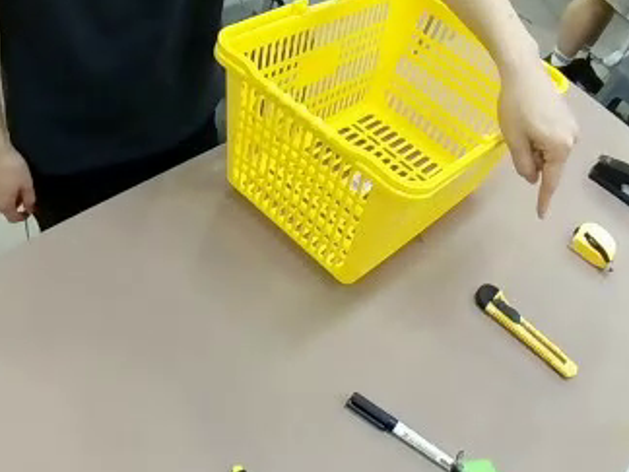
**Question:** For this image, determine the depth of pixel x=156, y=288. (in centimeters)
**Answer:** Roughly 67 centimeters from the viewpoint.

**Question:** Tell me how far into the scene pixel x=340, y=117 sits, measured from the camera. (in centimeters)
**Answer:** It's roughly 91 centimeters from the lens.

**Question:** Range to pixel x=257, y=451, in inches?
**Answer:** That's 23 inches.

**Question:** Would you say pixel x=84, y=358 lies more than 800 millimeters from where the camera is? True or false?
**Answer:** false

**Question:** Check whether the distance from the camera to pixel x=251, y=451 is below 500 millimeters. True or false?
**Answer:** false

